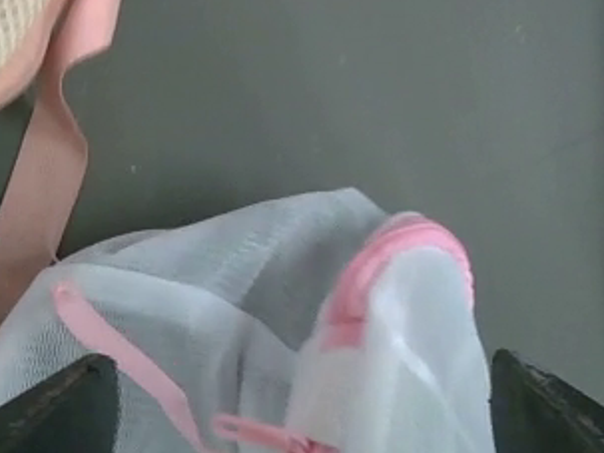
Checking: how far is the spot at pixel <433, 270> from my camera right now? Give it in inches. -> 7.7 inches
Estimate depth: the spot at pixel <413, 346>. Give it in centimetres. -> 18.4 centimetres
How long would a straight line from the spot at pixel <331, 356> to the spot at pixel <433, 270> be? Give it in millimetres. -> 37 millimetres
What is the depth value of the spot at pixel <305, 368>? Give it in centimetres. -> 17.8 centimetres
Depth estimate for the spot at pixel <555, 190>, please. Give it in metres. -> 0.379 metres
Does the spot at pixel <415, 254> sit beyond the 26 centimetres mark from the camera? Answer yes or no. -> no
